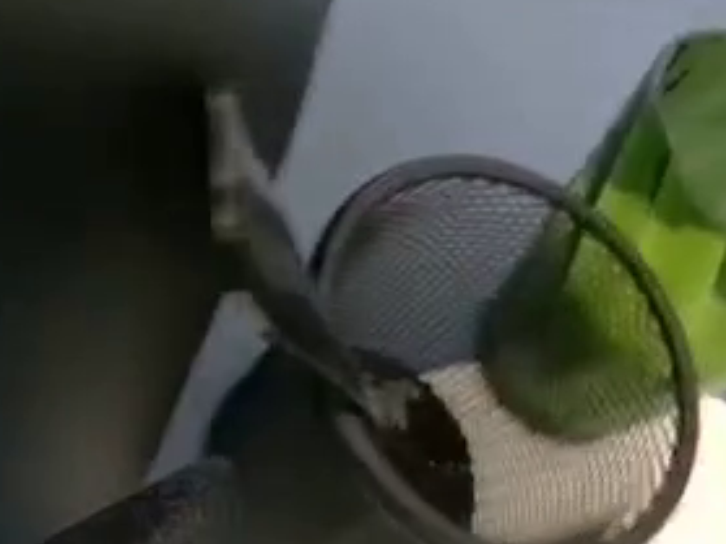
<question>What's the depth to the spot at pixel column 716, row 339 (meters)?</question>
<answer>0.213</answer>
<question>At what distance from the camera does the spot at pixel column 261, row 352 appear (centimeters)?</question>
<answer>26.7</answer>
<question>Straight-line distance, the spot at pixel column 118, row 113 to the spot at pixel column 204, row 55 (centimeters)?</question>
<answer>0.9</answer>
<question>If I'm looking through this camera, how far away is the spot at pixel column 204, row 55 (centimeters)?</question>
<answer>7.9</answer>
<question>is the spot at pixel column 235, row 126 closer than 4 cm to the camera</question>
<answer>no</answer>
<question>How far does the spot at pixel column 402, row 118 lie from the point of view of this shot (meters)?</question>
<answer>0.341</answer>
